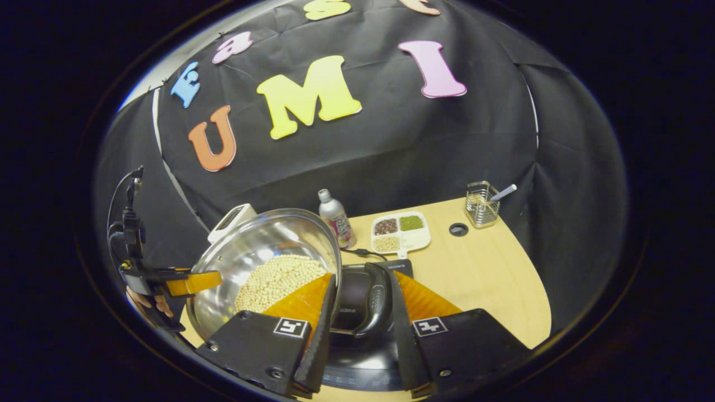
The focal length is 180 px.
What's the depth to the spot at (244, 183)?
~684 mm
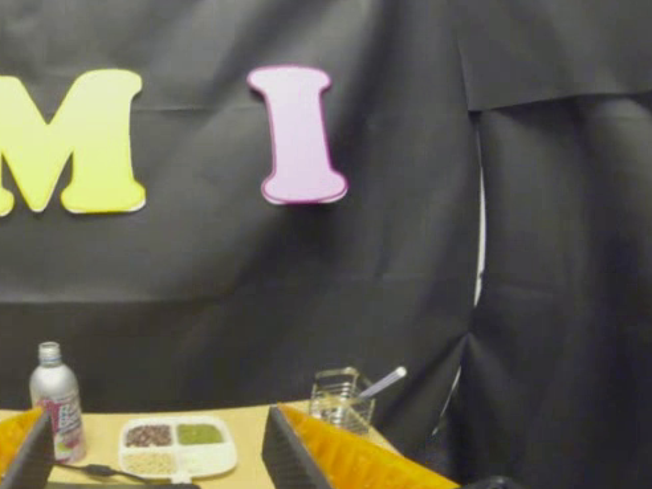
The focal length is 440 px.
What's the depth to the spot at (58, 182)?
~633 mm
